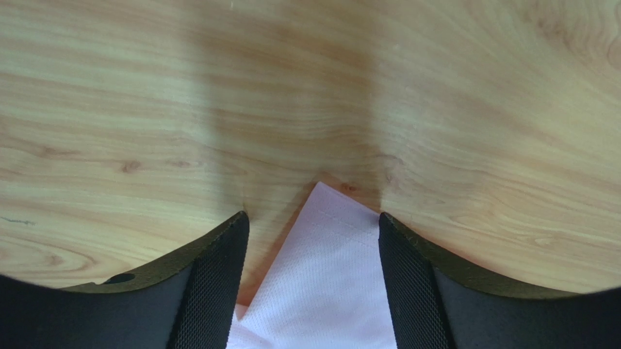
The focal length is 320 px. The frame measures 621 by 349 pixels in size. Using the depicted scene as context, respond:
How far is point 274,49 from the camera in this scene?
0.112 m

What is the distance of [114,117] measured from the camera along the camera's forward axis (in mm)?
123

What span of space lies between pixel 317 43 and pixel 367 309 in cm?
15.3

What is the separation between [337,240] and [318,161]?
0.047m

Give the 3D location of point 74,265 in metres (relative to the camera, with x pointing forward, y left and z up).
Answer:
(0.165, 0.127, -0.047)

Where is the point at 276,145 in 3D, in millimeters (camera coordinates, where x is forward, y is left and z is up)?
(133, 16, 14)

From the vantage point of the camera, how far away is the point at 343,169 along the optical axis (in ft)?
0.461

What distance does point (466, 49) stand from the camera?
4.52 inches

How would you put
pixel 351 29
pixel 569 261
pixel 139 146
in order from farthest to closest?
pixel 569 261
pixel 139 146
pixel 351 29

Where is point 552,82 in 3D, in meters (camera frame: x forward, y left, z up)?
(0.123, -0.094, 0.038)

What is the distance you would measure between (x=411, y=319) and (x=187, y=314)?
6.6cm

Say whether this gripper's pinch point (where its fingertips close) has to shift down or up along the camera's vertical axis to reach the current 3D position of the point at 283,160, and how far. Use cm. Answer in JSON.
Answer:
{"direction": "up", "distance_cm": 2.6}

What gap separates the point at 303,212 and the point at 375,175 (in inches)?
1.51

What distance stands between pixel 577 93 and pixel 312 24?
0.111 meters

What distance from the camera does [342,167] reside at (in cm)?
14.0

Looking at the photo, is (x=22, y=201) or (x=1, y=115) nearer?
(x=1, y=115)

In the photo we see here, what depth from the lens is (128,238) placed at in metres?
0.156

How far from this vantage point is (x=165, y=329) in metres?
0.067

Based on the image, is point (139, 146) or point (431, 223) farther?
point (431, 223)

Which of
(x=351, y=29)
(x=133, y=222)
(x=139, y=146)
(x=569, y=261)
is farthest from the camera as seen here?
(x=569, y=261)

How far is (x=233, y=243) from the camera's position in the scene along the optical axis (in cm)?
12.0

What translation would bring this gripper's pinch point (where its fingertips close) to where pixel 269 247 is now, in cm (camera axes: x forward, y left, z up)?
(1.6, 2.3, -1.8)

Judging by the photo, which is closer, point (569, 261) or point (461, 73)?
point (461, 73)

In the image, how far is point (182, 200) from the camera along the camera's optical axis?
146 millimetres

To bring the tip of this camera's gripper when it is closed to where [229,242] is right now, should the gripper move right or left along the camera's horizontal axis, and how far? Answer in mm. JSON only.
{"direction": "left", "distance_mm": 30}

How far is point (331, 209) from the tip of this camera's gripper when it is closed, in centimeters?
1.0

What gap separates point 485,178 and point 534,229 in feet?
0.166
